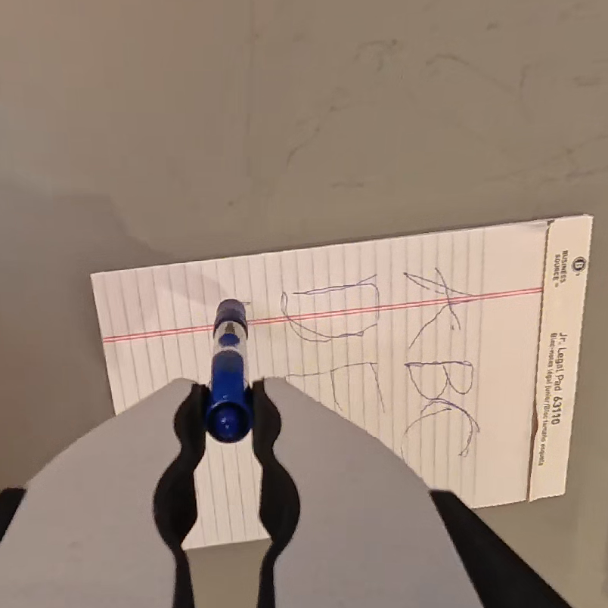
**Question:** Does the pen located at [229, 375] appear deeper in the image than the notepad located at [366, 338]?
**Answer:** Nope.

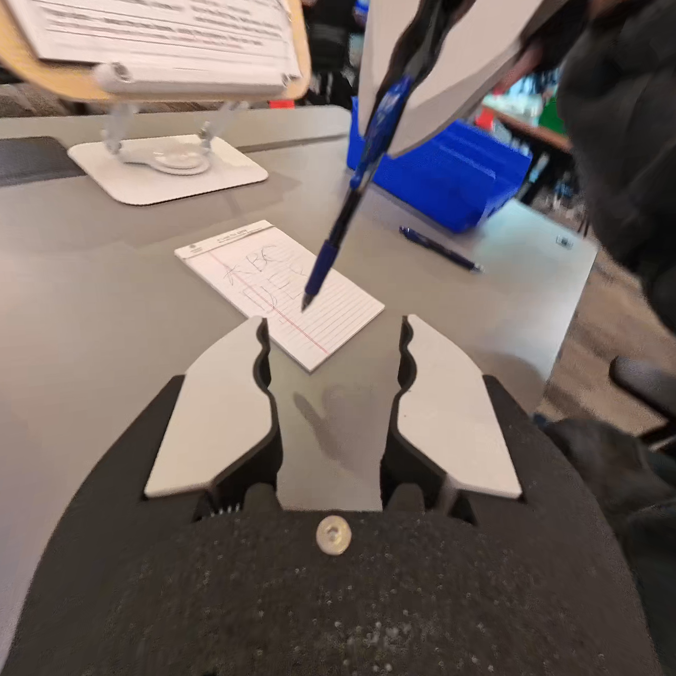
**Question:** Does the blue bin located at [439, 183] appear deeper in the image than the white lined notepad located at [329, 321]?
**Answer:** Yep.

